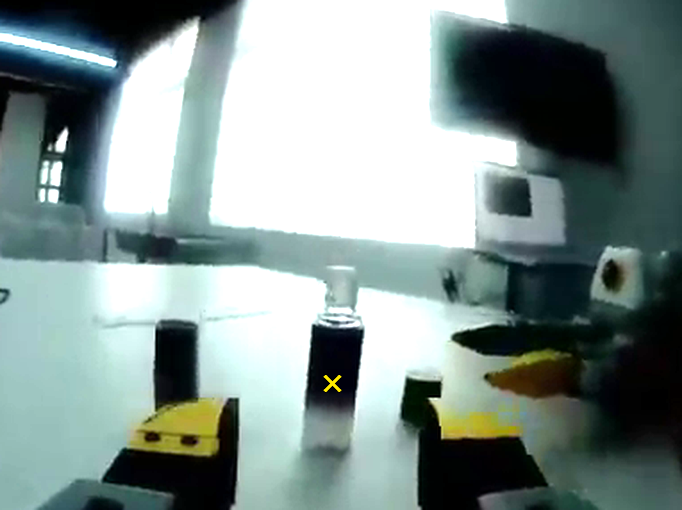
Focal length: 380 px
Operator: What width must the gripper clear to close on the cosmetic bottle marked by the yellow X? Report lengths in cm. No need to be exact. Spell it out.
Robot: Three centimetres.
